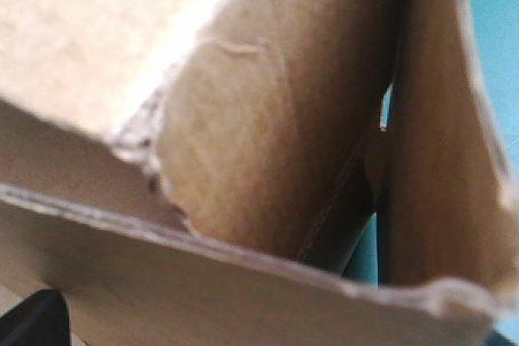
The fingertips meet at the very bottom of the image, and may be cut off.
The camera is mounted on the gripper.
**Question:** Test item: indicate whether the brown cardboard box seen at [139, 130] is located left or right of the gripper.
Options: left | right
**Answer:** left

